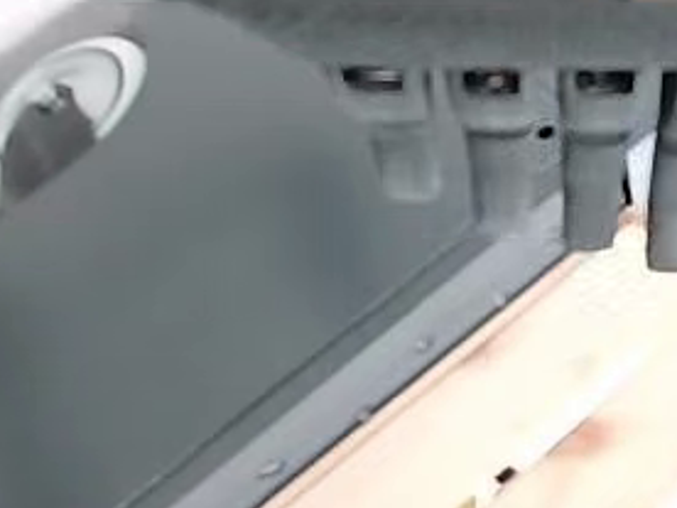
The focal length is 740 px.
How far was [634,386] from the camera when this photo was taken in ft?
1.066

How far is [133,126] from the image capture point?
1.694ft

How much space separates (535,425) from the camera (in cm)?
33.6

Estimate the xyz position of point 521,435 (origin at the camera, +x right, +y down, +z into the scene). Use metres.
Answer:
(0.083, 0.084, 0.337)

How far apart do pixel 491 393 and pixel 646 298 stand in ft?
0.294

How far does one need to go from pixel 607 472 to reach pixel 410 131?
9.48 inches

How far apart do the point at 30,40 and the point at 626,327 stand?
0.470 m

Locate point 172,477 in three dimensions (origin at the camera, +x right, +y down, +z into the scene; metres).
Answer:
(-0.070, 0.099, 0.358)

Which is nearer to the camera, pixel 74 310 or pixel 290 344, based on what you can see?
pixel 290 344

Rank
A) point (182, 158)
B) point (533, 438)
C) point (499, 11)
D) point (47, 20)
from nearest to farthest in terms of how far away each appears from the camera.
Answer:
point (499, 11), point (533, 438), point (182, 158), point (47, 20)

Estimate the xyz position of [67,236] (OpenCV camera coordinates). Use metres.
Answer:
(-0.145, -0.008, 0.481)

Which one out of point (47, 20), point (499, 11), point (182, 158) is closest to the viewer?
point (499, 11)

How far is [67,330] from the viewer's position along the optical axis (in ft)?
1.431

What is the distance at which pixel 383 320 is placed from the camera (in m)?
0.353

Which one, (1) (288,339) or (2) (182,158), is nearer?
(1) (288,339)

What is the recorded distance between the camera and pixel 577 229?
13.5 centimetres

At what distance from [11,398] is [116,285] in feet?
0.237

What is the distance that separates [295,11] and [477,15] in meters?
0.017

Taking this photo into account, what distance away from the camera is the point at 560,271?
373 mm

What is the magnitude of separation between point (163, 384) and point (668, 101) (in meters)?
0.322

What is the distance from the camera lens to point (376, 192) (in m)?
0.397

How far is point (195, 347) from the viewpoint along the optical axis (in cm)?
39.1

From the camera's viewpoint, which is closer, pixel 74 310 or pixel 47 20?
pixel 74 310
